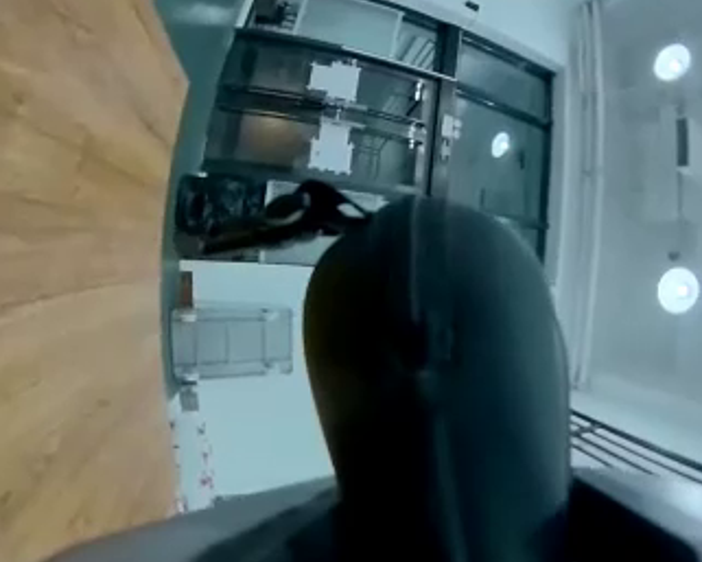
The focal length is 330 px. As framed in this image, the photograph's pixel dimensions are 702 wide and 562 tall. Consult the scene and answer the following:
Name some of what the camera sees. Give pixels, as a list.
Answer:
- case [438, 460]

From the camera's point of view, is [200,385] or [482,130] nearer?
[200,385]

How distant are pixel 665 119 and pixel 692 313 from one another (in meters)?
2.676

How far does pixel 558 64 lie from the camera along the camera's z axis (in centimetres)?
372.4

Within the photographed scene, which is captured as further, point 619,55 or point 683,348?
point 619,55

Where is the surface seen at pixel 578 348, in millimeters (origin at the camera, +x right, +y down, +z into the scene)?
(2921, 881, 3530)

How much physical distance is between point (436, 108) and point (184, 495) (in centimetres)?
485.0

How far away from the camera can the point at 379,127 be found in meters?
3.680

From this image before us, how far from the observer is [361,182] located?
366.7 centimetres

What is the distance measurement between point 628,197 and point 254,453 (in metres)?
5.501

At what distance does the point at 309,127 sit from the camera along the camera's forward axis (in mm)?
3551

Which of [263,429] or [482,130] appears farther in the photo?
[482,130]

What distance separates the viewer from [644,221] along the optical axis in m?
3.151

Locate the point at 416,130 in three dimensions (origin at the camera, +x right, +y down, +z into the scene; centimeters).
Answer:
(69.3, -180.9, 374.3)

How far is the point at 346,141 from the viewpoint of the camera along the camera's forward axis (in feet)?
11.889

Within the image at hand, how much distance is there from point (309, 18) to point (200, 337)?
358.7 cm

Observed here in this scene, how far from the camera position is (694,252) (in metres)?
2.462

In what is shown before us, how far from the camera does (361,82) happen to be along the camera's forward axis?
3.620 m
